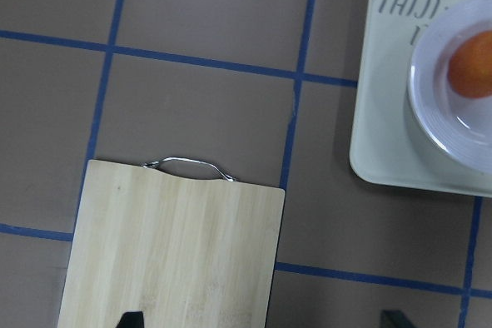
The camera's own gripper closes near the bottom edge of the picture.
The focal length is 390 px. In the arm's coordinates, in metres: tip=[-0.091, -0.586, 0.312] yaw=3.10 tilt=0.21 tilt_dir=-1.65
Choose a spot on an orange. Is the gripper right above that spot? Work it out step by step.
Orange: at (470, 62)
Going straight down, the gripper lands at: (239, 256)
Offset right in the image ≈ 0.267 m
Offset up in the image ≈ 0.217 m
Image right, in the arm's axes = (cos(yaw), sin(yaw)) = (cos(3.10), sin(3.10)) = (-0.999, 0.042)
Image up, in the arm's axes = (-sin(yaw), cos(yaw)) = (-0.042, -0.999)
Move = offset right · image right + offset up · image up = 0.267 · (-0.999, 0.042) + 0.217 · (-0.042, -0.999) = (-0.276, -0.206) m
New position = tip + move = (-0.091, -0.586) + (-0.276, -0.206) = (-0.367, -0.792) m
Distance to move = √((-0.276)² + (-0.206)²) = 0.344 m
Lined up (within 0.02 m)? 0.344 ≥ 0.02, so no
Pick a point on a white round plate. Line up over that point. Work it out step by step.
White round plate: at (455, 121)
Going straight down, the gripper lands at: (239, 256)
Offset right in the image ≈ 0.273 m
Offset up in the image ≈ 0.159 m
Image right, in the arm's axes = (cos(yaw), sin(yaw)) = (cos(3.10), sin(3.10)) = (-0.999, 0.042)
Image up, in the arm's axes = (-sin(yaw), cos(yaw)) = (-0.042, -0.999)
Move = offset right · image right + offset up · image up = 0.273 · (-0.999, 0.042) + 0.159 · (-0.042, -0.999) = (-0.279, -0.147) m
New position = tip + move = (-0.091, -0.586) + (-0.279, -0.147) = (-0.370, -0.733) m
Distance to move = √((-0.279)² + (-0.147)²) = 0.315 m
Lined up before the move (within 0.02 m)? 0.315 ≥ 0.02, so no
